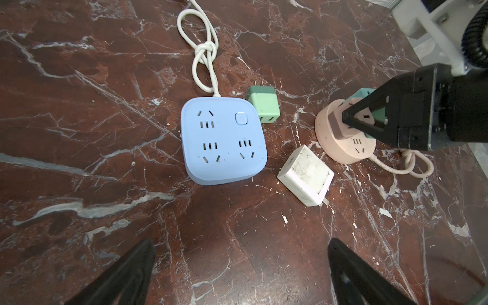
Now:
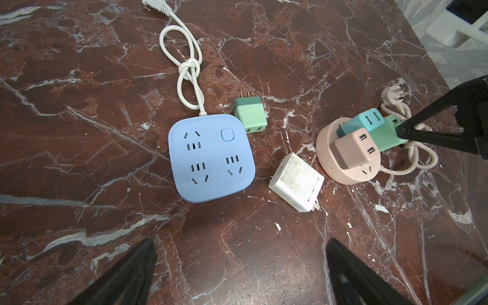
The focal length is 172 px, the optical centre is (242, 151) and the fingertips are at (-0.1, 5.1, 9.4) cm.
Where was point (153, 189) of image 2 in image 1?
[159, 166]
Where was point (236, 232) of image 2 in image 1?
[242, 221]
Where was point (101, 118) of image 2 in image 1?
[111, 88]
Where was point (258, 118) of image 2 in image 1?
[271, 107]
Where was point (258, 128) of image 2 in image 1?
[270, 118]
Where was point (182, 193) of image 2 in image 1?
[192, 171]
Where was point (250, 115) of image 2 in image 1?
[264, 104]
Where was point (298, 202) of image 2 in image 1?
[308, 194]
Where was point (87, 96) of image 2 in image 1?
[98, 63]
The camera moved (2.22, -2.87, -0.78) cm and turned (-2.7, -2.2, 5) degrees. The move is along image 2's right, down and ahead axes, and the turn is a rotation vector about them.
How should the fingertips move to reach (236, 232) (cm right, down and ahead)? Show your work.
Same point in image 1: (242, 221)
Lens distortion: small
Corrected for the turn = (242, 221) rotated by (2.7, 2.2, -5) degrees = (254, 211)
Parallax in y = 211 - 232 = -21 px
Pixels from centre = 211 - 151 = 60 px
Depth = (focal length * move down - pixels from centre * move ahead) / parallax = (172 * (-2.87) - 60 * (-0.78)) / (-21) = (-493.64 - (-46.8)) / (-21) = -446.84 / (-21) = 21.3 cm
Right of the camera: about -0.8 cm
Down from the camera: about 9.4 cm
Offset = (right, down, depth) - fingertips = (-0.8, 9.4, 21.3) - (-0.1, 5.1, 9.4) = (-0.7, 4.3, 11.9) cm
If I closed now, would that point be between the fingertips? no
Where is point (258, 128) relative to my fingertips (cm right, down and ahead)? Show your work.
Same point in image 1: (270, 118)
Lens distortion: small
Corrected for the turn = (270, 118) rotated by (2.7, 2.2, -5) degrees = (274, 107)
Parallax in y = 107 - 128 = -21 px
Pixels from centre = 107 - 151 = -44 px
Depth = (focal length * move down - pixels from centre * move ahead) / parallax = (172 * (-2.87) - (-44) * (-0.78)) / (-21) = (-493.64 - 34.32) / (-21) = -527.96 / (-21) = 25.1 cm
Right of the camera: about 2.3 cm
Down from the camera: about -3.2 cm
Offset = (right, down, depth) - fingertips = (2.3, -3.2, 25.1) - (-0.1, 5.1, 9.4) = (2.4, -8.3, 15.7) cm
If I closed now, would that point be between the fingertips? no
